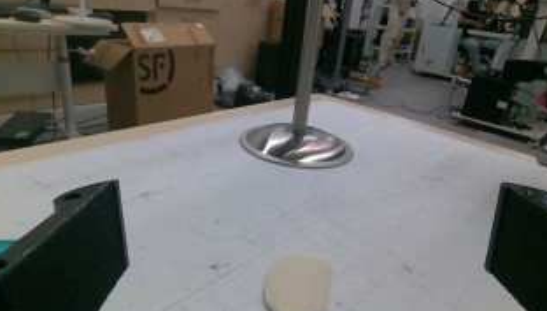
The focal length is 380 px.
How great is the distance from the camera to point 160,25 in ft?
6.286

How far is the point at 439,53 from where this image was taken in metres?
4.967

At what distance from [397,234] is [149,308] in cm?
21.4

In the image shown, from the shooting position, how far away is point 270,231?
1.038 feet

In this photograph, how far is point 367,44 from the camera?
4.720m

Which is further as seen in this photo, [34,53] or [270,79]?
[270,79]

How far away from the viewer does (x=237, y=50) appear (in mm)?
3338

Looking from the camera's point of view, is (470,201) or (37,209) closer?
(37,209)

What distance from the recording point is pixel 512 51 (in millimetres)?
3179

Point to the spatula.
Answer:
(293, 303)

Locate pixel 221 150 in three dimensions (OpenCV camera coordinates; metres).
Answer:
(-0.064, -0.006, 0.469)

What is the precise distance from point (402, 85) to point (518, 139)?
1668 mm

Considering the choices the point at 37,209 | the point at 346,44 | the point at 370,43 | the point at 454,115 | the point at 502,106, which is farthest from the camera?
the point at 370,43

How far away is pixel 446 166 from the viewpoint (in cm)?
50.2

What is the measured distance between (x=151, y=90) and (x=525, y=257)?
6.370ft

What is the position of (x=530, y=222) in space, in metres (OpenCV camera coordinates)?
(0.055, 0.014, 0.081)

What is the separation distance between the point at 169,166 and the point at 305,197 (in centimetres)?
15.2

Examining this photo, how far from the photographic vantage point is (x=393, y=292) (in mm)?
264
